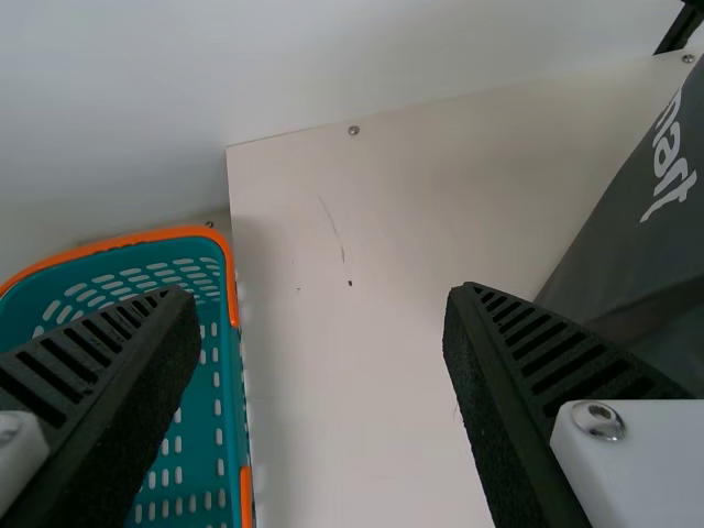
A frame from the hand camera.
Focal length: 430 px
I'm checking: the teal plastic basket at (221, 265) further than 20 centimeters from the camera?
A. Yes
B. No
A
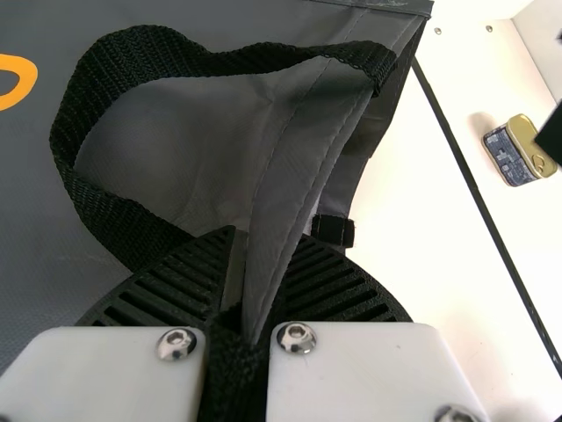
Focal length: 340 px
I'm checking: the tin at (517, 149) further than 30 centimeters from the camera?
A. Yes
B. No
A
